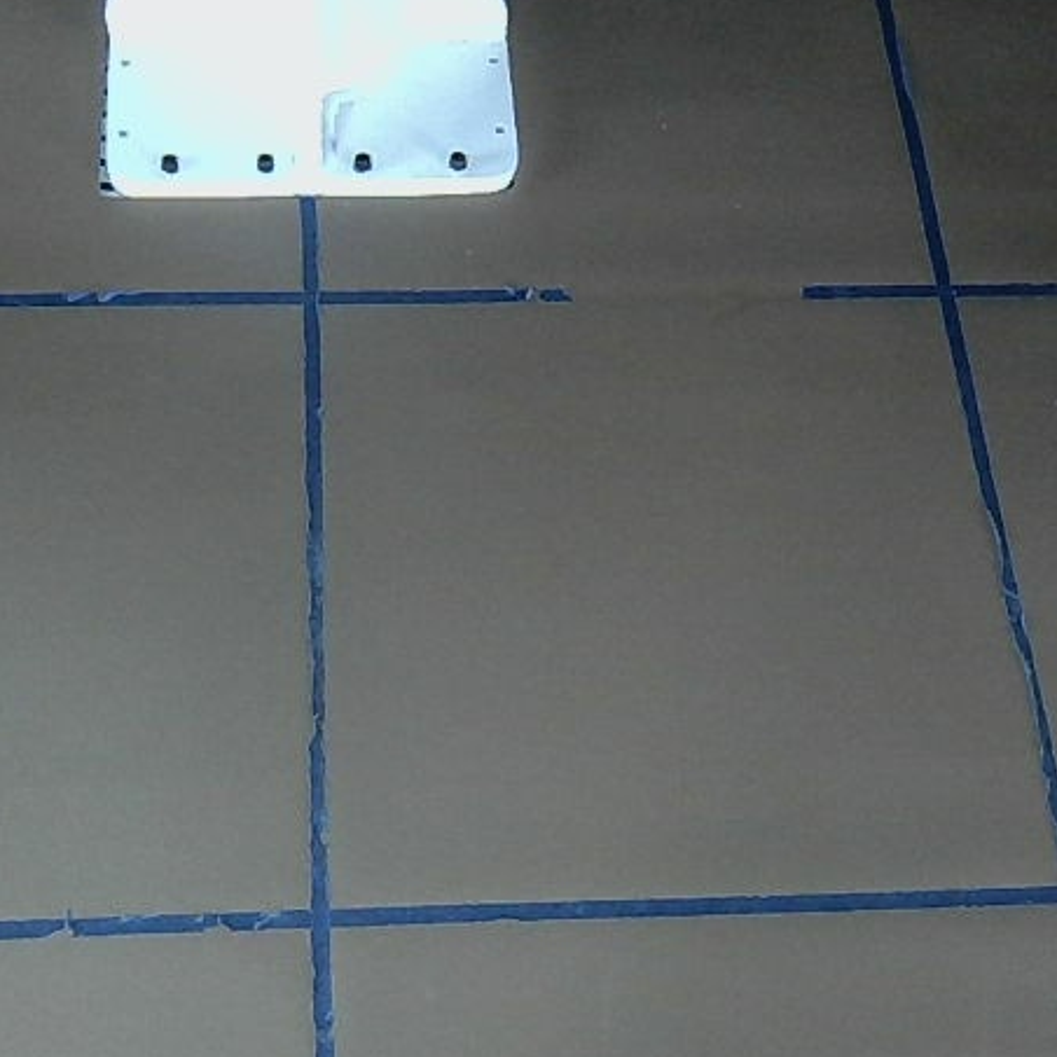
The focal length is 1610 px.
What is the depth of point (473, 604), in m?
0.915
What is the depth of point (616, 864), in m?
0.851
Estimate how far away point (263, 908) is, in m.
0.838
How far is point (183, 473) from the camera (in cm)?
94.6
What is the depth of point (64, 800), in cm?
85.5
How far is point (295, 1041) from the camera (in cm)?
81.0
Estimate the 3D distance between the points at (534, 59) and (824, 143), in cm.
20.0
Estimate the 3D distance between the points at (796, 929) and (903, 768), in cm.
11.4
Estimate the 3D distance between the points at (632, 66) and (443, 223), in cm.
18.9
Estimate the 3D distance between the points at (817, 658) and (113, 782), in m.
0.396
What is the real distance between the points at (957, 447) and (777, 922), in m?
0.328
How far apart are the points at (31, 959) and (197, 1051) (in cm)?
9.7
